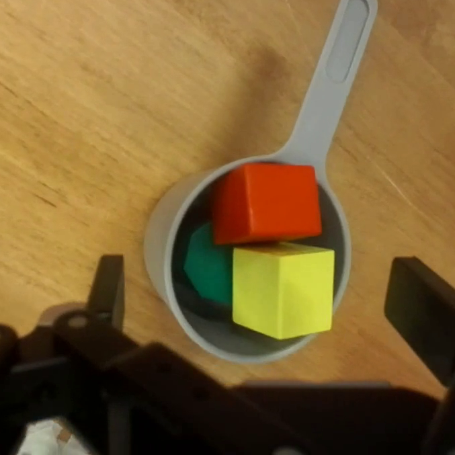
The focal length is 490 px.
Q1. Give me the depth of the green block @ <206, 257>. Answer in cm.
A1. The green block @ <206, 257> sits about 21.6 centimeters away.

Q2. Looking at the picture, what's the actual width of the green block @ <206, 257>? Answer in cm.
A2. Close to 2.1 centimeters.

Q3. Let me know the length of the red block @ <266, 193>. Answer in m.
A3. 0.042 meters end to end.

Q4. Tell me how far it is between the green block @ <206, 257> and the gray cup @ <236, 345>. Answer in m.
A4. It's about 0.040 meters.

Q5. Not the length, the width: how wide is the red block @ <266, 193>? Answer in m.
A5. Best guess: 0.030 meters.

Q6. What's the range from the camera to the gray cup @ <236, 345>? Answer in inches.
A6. About 8.4 inches.

